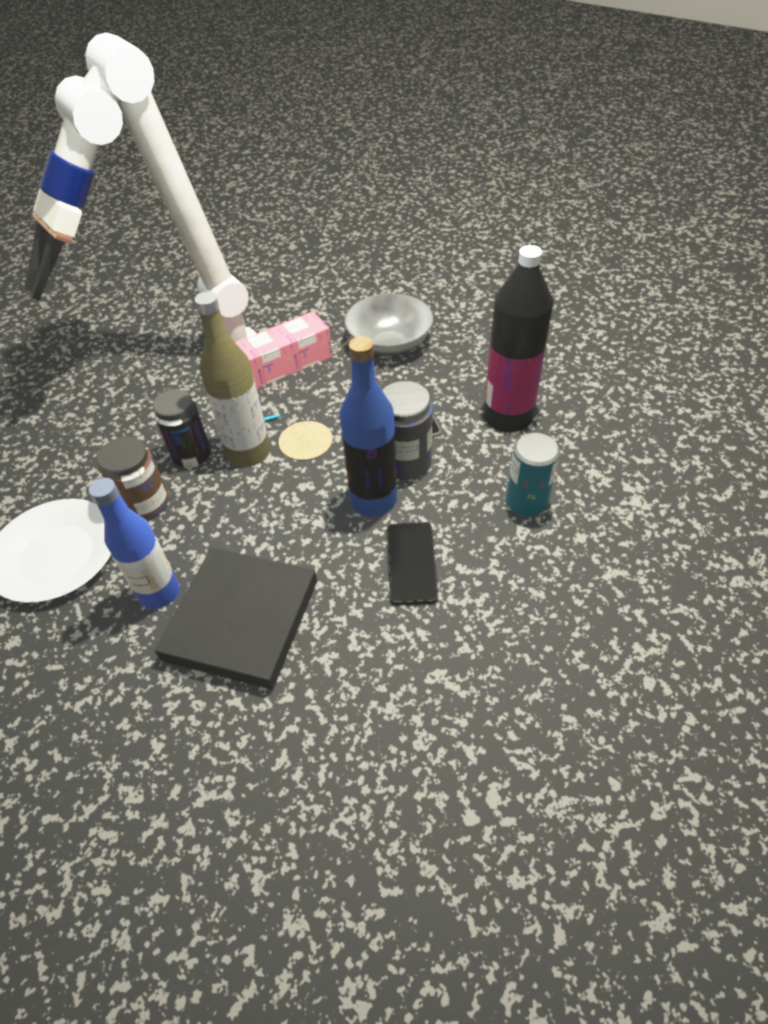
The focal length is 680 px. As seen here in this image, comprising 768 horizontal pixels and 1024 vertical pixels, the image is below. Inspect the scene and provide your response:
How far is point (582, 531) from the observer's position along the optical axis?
3.383ft

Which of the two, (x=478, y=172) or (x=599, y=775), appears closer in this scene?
(x=599, y=775)

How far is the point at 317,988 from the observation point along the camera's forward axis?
68.3 centimetres

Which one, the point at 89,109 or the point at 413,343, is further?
the point at 413,343

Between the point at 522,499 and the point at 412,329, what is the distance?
499mm

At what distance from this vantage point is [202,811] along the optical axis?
79.5 cm

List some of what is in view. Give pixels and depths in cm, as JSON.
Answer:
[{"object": "bottle", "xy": [134, 548], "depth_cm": 86.9}, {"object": "jar", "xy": [181, 428], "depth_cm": 107.4}]

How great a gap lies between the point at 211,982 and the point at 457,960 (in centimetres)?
25.1

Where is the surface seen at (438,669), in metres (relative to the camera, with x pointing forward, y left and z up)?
(0.897, -0.072, -0.208)

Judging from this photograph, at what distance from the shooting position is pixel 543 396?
4.025 ft

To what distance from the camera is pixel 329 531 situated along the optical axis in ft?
3.45

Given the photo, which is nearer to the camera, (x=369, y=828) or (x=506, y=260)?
(x=369, y=828)

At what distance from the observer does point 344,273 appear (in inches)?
59.42

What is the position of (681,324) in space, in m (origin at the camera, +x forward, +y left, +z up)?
(1.344, -0.589, 0.371)

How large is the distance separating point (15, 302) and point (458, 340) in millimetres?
974

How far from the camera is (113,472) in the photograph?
99.2 centimetres

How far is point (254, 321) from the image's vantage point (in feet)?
4.62

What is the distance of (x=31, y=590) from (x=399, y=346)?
0.73 meters
